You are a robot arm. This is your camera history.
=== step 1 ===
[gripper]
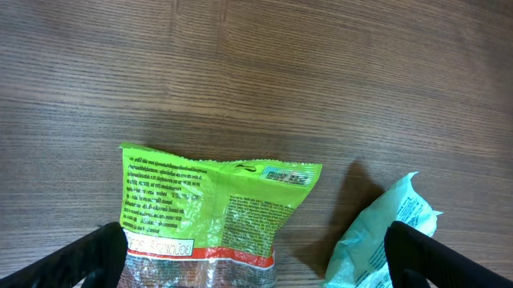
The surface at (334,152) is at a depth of 236 millimetres.
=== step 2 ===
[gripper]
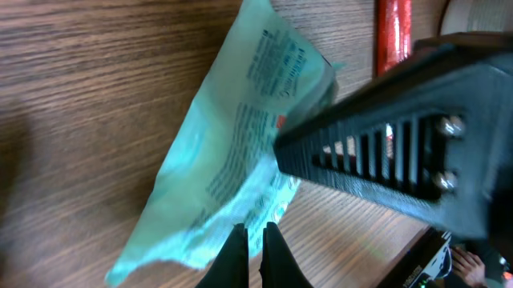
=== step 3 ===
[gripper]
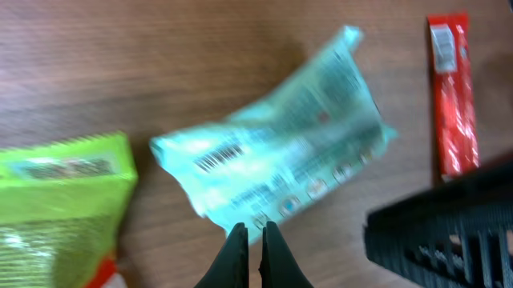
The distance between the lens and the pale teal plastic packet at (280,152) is 140 millimetres.
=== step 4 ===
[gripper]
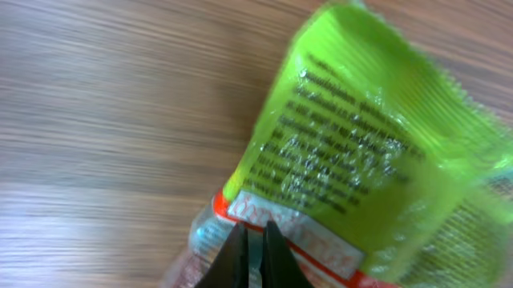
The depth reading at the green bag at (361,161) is 113 millimetres.
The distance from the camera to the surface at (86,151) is 92 millimetres.
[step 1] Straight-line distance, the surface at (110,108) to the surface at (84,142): 30 millimetres.
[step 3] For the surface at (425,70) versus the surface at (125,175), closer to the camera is the surface at (125,175).
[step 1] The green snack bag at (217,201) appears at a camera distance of 181 millimetres.
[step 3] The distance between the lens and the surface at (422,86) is 199 millimetres.
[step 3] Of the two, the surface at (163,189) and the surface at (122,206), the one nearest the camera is the surface at (122,206).
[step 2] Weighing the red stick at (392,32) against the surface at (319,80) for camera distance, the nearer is the surface at (319,80).
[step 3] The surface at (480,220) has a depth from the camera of 84 millimetres.
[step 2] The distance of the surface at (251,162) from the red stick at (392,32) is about 142 millimetres.
